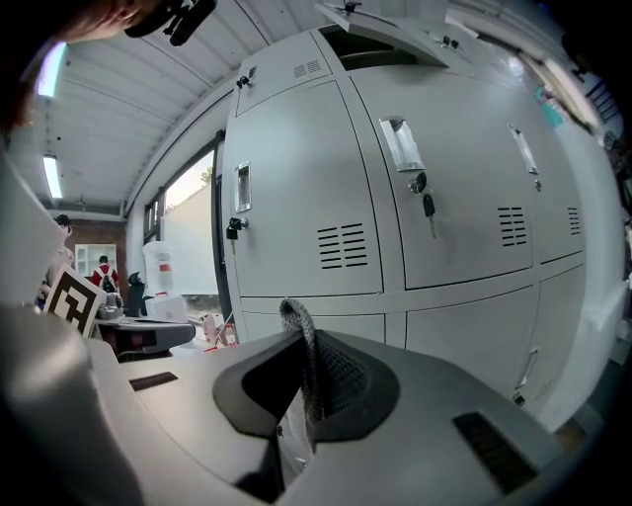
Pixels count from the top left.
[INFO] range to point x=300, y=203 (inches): 9
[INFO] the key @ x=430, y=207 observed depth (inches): 6
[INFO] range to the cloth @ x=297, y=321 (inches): 4
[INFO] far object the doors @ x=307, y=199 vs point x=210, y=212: point x=210, y=212
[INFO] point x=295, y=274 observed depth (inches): 9
